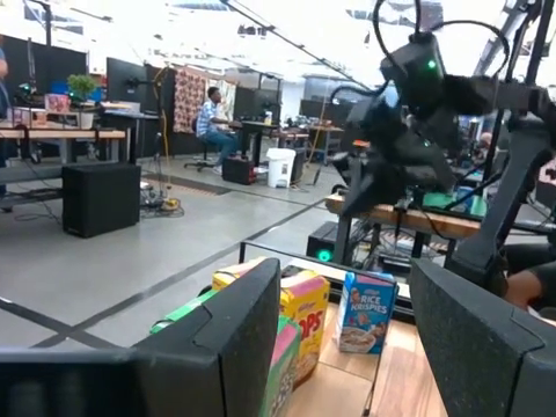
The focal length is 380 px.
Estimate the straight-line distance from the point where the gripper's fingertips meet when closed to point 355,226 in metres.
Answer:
1.92

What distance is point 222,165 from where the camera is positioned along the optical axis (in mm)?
5878

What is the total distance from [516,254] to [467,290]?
2.20m

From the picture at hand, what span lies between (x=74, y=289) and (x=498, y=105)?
258.3cm

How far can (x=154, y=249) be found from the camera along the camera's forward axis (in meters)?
3.20

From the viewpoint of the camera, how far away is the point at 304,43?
532.0 centimetres

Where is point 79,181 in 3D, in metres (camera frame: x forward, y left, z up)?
(3.214, 1.605, 0.221)

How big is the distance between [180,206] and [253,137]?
6.372 feet

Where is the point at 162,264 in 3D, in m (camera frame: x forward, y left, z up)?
(2.928, 0.861, -0.425)

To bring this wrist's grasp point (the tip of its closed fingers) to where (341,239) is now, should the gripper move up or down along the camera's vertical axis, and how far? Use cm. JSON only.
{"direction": "down", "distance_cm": 13.9}

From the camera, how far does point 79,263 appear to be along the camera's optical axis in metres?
2.81

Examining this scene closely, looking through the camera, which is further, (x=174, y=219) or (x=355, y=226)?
(x=174, y=219)

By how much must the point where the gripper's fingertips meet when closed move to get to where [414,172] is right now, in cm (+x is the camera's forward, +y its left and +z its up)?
(30.2, -13.2, 6.1)

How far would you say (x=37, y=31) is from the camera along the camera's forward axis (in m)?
4.10

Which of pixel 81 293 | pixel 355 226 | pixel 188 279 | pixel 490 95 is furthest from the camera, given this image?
pixel 188 279

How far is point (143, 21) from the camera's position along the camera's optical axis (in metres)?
5.09

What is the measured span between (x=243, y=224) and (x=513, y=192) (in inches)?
142.11

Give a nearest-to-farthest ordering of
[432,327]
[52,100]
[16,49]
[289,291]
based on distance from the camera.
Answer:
[432,327], [289,291], [52,100], [16,49]

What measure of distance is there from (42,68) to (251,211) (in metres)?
2.59

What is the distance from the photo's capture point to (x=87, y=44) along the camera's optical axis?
4728mm

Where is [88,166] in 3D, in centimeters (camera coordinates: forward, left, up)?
(332.3, 158.4, 35.5)

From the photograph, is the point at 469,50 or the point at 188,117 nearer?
the point at 469,50

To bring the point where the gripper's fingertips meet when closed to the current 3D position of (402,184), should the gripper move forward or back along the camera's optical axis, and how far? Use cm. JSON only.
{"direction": "forward", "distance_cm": 32.1}

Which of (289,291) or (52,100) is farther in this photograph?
(52,100)

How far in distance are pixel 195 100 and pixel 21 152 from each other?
8.351 ft

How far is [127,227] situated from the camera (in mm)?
3653

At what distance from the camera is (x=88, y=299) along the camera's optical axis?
2.34 m
